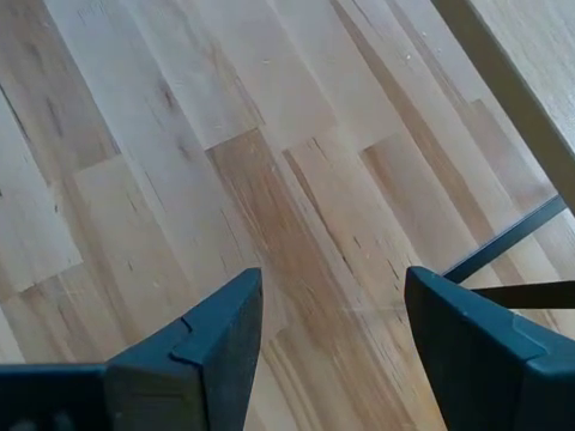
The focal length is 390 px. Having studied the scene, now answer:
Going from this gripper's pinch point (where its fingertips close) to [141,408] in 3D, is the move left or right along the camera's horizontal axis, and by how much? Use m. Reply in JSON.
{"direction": "left", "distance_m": 0.031}

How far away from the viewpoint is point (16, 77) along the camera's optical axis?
0.233m

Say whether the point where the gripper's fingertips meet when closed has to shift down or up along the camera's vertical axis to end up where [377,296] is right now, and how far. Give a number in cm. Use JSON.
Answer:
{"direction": "down", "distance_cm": 3.2}

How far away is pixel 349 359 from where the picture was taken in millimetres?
228

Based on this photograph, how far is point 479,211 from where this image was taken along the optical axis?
0.266m

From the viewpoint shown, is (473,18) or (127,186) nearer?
(473,18)

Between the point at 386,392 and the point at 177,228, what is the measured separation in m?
0.157

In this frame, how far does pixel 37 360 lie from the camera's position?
20.1 centimetres

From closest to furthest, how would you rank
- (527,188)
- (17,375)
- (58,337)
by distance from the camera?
1. (17,375)
2. (58,337)
3. (527,188)

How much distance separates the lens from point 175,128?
9.52 inches

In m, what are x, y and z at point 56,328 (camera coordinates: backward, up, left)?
(-0.206, -0.059, 0.120)

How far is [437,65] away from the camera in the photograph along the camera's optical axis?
0.288 metres

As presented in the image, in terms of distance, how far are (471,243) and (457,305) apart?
0.665ft

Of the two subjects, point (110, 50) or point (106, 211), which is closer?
point (106, 211)

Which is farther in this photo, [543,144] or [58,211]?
[58,211]

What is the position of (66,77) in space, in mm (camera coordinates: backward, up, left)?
(-238, 84, 133)

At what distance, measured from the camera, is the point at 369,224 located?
249 millimetres

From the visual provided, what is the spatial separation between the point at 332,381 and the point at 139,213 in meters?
0.148

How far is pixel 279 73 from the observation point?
0.263m

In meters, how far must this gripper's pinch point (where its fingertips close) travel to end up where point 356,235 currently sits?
0.141

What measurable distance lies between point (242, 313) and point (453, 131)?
25.0 centimetres

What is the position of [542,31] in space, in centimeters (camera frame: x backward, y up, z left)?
(-11.8, 5.8, -8.1)

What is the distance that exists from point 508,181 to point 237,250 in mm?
201

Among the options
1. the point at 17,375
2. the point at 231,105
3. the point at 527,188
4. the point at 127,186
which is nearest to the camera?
the point at 17,375

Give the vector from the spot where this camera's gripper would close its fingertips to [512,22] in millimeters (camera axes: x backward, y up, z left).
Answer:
(-8, 79, -55)

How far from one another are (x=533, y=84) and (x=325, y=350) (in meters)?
0.172

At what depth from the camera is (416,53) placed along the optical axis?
287 millimetres
